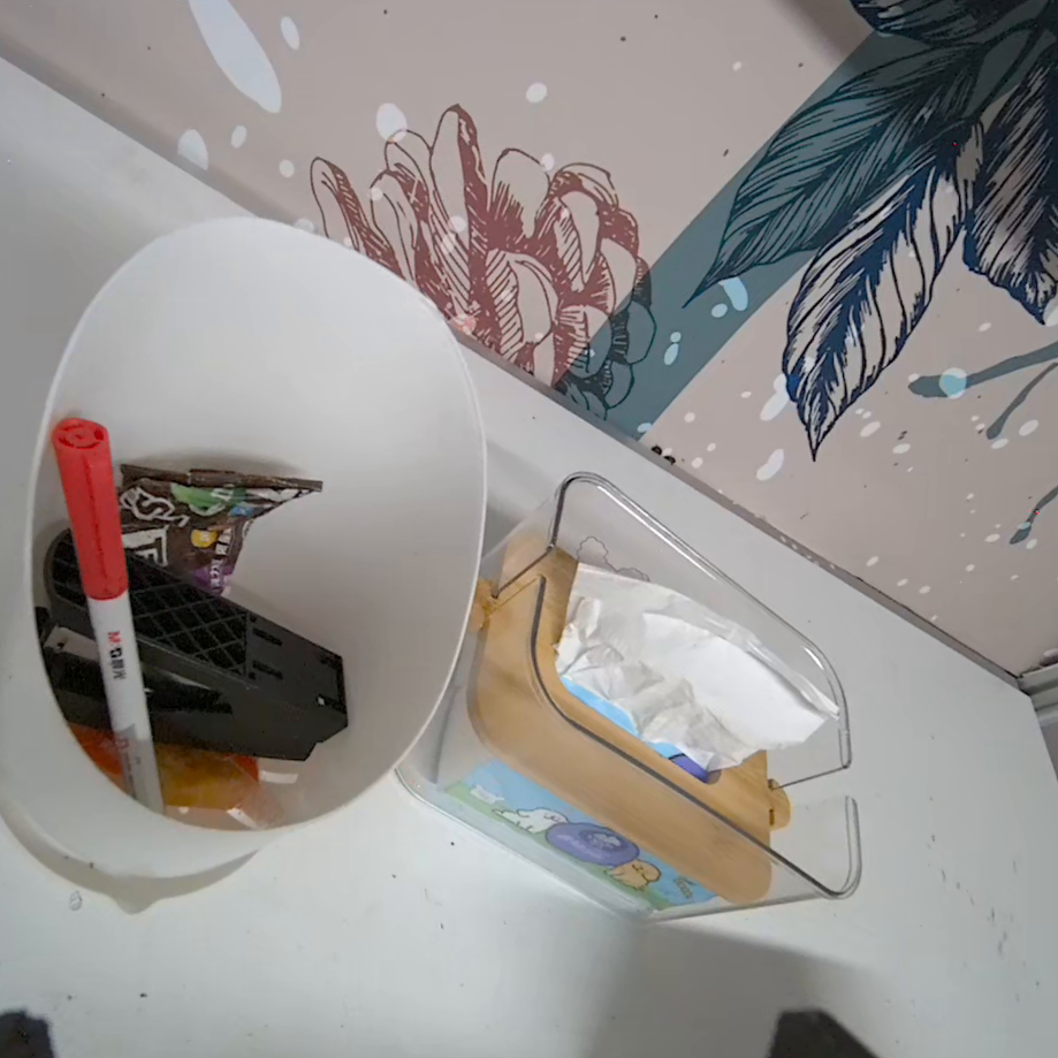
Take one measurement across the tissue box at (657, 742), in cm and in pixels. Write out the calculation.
Physical size ~ 15.4 cm
Opposite edges: (573, 885), (746, 593)
Size in the image = sqrt((746 - 573)**2 + (885 - 593)**2) = 339 px
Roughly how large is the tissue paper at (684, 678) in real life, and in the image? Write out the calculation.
Physical size ~ 11.9 cm
Opposite edges: (567, 616), (804, 742)
Size in the image = sqrt((804 - 567)**2 + (742 - 616)**2) = 268 px
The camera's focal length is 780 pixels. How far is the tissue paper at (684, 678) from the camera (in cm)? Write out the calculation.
Depth = focal length * physical size / size in the image = 780 * 11.9 / 268 = 34.6 cm
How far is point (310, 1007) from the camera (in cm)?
29.0
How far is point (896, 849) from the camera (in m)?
0.545
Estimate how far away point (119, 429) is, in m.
0.199
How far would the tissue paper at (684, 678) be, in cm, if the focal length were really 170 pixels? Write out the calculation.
Depth = focal length * physical size / size in the image = 170 * 11.9 / 268 = 7.5 cm
